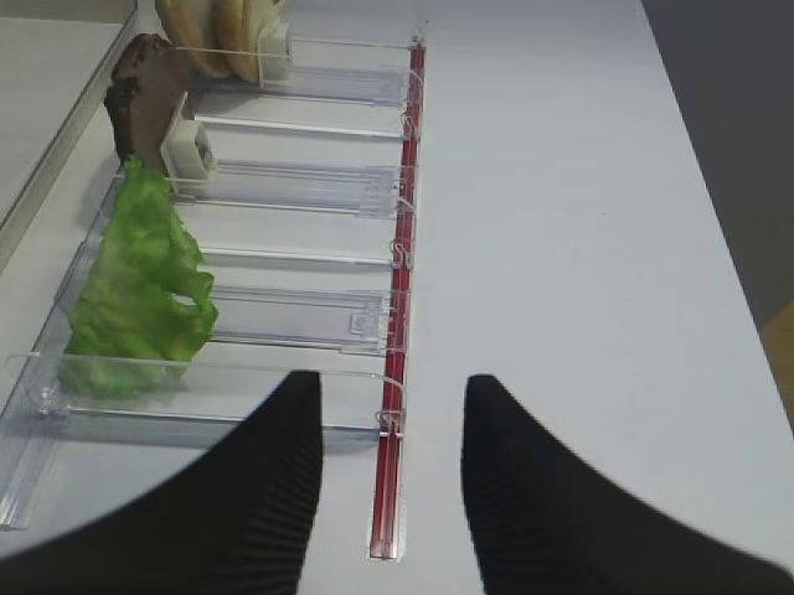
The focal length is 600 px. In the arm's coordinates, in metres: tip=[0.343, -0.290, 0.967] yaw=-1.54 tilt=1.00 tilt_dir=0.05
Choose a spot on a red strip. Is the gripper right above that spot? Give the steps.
Red strip: at (396, 372)
Going straight down, the gripper lands at: (401, 568)
Error right in the image ≈ -0.003 m
Error up in the image ≈ 0.093 m
Image right, in the arm's axes = (cos(yaw), sin(yaw)) = (cos(-1.54), sin(-1.54)) = (0.031, -1.000)
Image up, in the arm's axes = (-sin(yaw), cos(yaw)) = (1.000, 0.031)
Move = error right × image right + error up × image up = -0.003 × (0.031, -1.000) + 0.093 × (1.000, 0.031) = (0.093, 0.006) m
New position = tip + move = (0.343, -0.290) + (0.093, 0.006) = (0.436, -0.284) m
Distance to move = √(0.093² + 0.006²) = 0.093 m
Lined up (within 0.02 m)? 0.093 ≥ 0.02, so no
